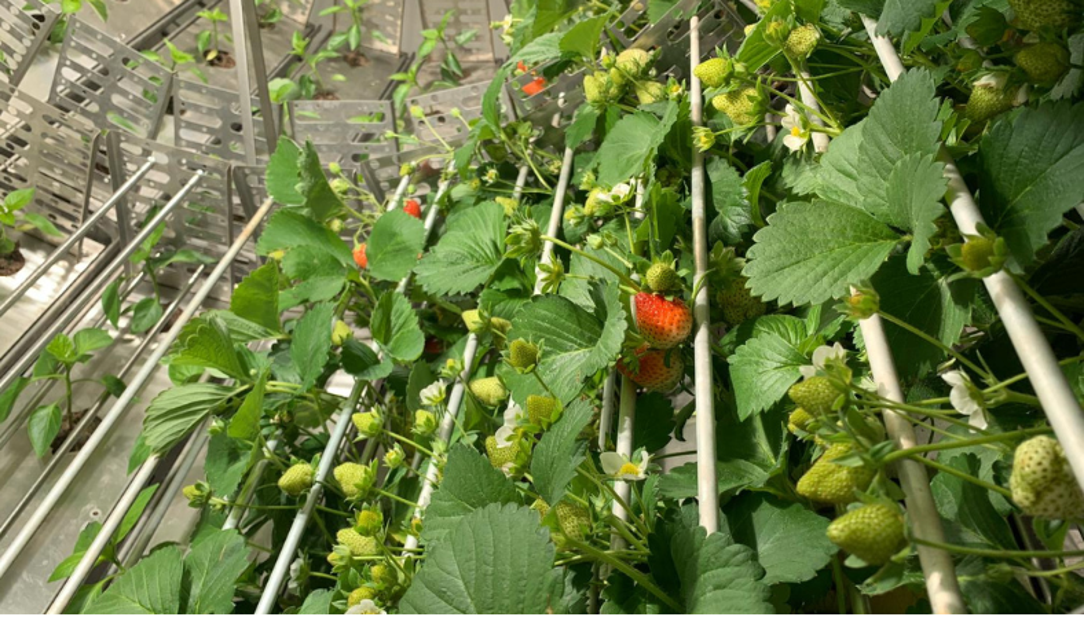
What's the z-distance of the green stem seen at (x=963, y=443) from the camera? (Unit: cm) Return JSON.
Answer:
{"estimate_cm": 41.8}
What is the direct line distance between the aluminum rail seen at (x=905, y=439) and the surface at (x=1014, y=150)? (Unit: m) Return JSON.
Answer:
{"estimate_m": 0.158}
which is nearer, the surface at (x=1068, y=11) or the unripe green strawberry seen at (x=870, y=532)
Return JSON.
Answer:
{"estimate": "unripe green strawberry seen at (x=870, y=532)"}
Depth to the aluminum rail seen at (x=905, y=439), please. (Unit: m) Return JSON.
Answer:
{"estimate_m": 0.459}
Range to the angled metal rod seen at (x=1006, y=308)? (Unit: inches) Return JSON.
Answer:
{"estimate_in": 17.0}
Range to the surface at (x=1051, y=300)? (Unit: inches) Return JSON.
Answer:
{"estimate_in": 20.6}
